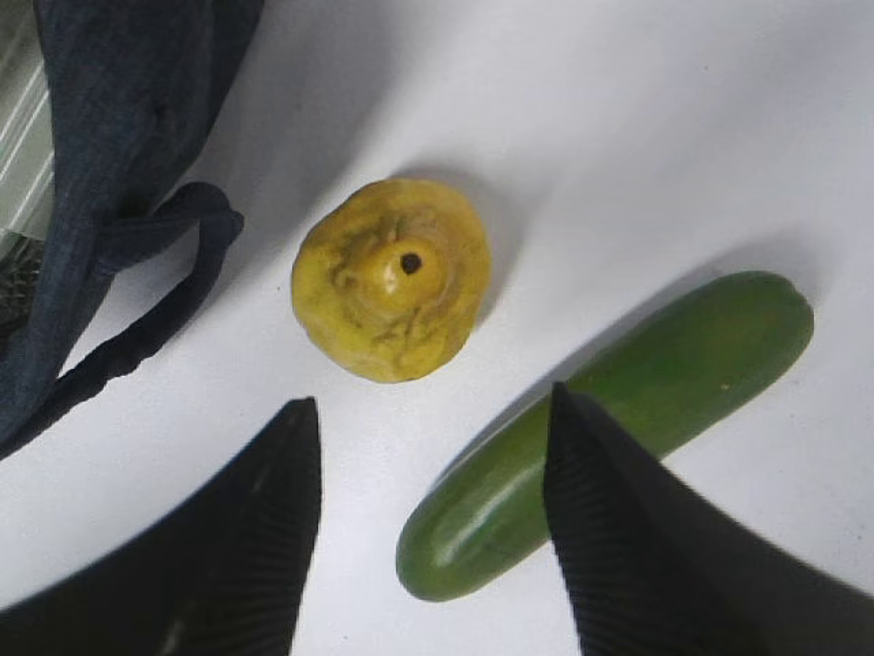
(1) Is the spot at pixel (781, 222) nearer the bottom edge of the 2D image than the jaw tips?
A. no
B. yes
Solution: A
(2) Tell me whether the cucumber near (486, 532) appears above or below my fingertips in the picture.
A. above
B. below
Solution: B
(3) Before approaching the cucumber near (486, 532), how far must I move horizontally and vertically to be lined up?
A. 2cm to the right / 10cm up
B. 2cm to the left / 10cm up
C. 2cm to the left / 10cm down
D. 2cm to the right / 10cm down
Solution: D
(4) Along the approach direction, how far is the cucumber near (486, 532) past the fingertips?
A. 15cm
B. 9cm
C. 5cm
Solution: B
